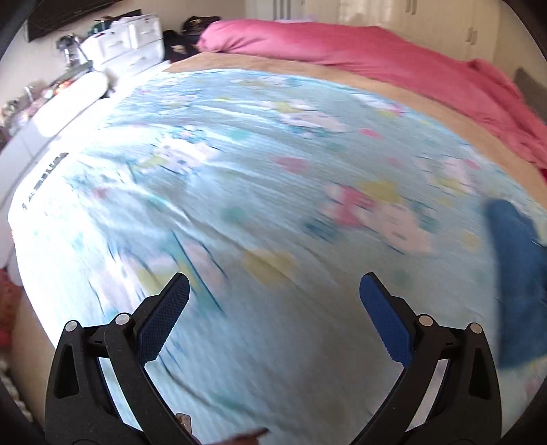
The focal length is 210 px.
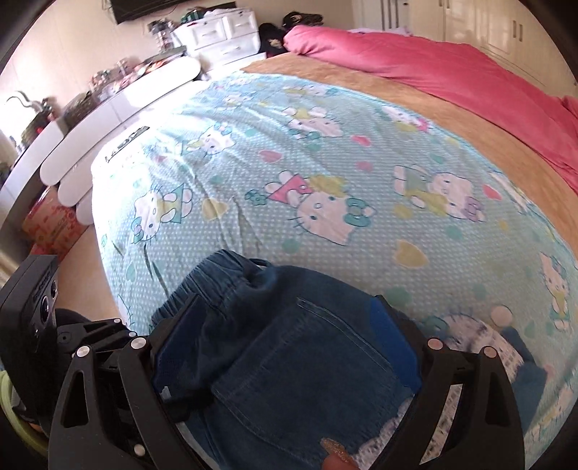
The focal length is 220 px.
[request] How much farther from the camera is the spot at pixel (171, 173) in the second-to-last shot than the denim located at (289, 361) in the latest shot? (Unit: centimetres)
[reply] 6.5 cm.
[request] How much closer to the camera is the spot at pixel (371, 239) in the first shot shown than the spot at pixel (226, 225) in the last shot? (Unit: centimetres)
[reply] 8.0 cm.
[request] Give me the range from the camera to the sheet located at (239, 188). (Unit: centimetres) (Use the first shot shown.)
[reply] Roughly 18.1 cm.
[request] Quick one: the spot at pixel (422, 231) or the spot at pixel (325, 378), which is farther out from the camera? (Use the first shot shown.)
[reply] The spot at pixel (422, 231).
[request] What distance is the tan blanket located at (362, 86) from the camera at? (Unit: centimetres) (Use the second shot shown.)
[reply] Roughly 41.6 cm.
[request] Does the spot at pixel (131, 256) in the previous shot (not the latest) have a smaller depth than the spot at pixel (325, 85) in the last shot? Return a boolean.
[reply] True
